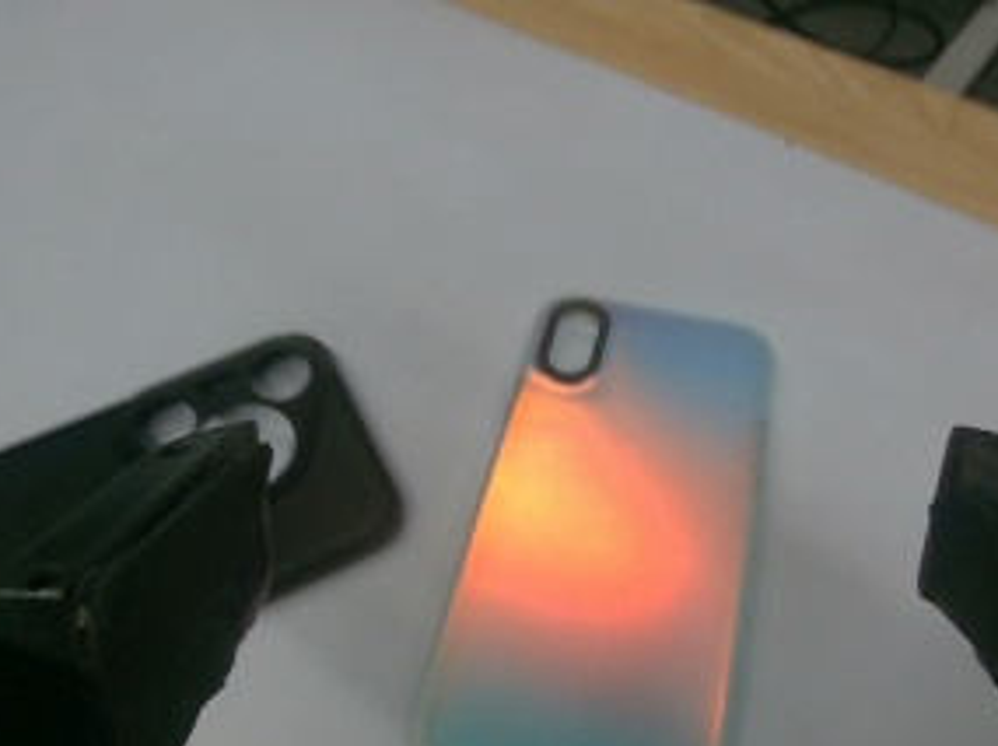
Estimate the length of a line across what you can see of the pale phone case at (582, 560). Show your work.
Physical size ≈ 7.5 cm
Edges: (469, 542), (746, 588)
Size in the image = √((746 − 469)² + (588 − 542)²) = 281 px
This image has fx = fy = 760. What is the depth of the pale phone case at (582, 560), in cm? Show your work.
Distance = focal length × physical size / size in the image = 760 × 7.5 / 281 = 20.3 cm
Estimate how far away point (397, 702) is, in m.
0.189
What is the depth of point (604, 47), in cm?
35.9
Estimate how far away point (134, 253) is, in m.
0.268
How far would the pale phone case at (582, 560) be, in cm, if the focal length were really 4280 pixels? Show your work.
Distance = focal length × physical size / size in the image = 4280 × 7.5 / 281 = 114.2 cm
